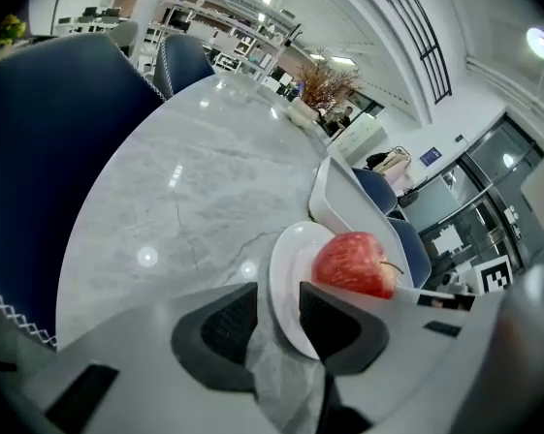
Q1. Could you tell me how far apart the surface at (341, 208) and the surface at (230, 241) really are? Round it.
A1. 0.22 m

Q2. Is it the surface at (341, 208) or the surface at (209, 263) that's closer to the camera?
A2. The surface at (209, 263)

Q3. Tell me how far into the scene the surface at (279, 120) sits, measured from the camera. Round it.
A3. 0.40 m

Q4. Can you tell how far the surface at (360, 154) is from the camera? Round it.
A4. 3.29 m

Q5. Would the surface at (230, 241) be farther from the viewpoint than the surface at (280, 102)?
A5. No

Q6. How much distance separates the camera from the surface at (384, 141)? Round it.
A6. 2.88 m

